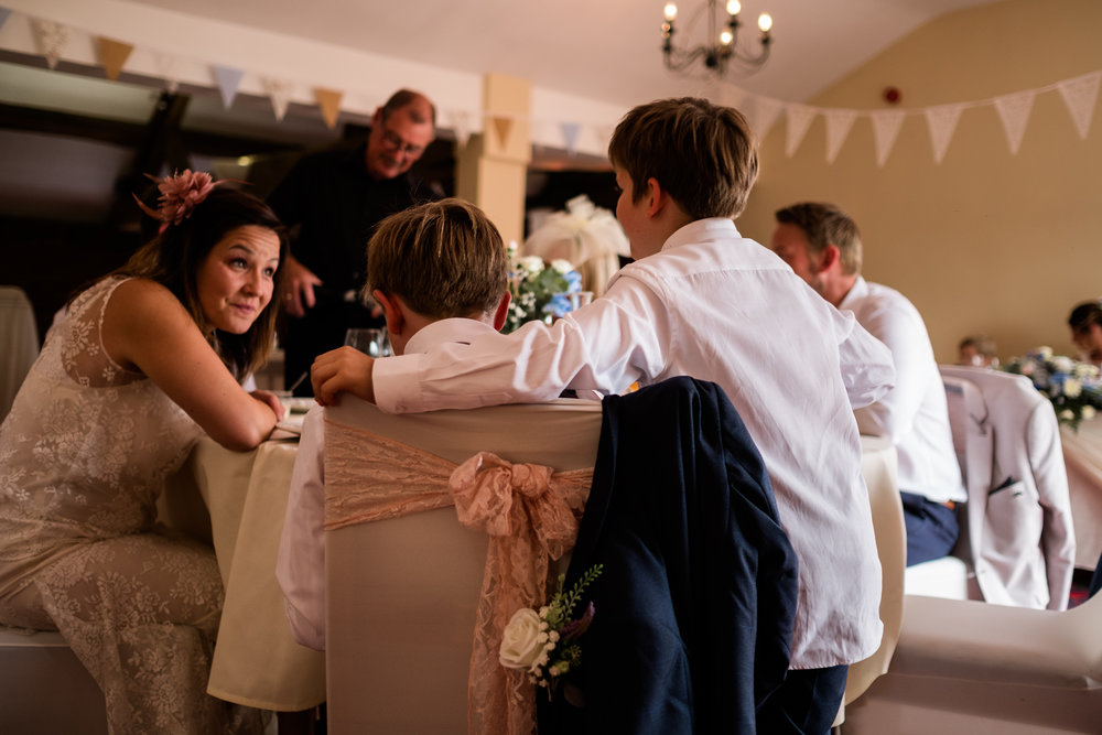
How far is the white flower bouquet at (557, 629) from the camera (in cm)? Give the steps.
Edge pixels: (587, 568), (553, 692)
Actual size ≈ 15.2 cm
Size in pixels = √((587 - 553)² + (692 - 568)²) = 129 px
Focal length ≈ 860 px
Distance from the camera = focal length · actual size / size in pixels = 860 · 15.2 / 129 = 101.3 cm
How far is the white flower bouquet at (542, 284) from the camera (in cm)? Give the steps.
Edge pixels: (510, 246), (510, 333)
Actual size ≈ 22.5 cm
Size in pixels = 333 - 246 = 87 px
Distance from the camera = focal length · actual size / size in pixels = 860 · 22.5 / 87 = 222.4 cm
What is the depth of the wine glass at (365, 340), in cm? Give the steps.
Edge pixels: (344, 344), (389, 342)
Actual size ≈ 10.7 cm
Size in pixels = √((389 - 344)² + (344 - 342)²) = 45 px
Distance from the camera = focal length · actual size / size in pixels = 860 · 10.7 / 45 = 204.5 cm
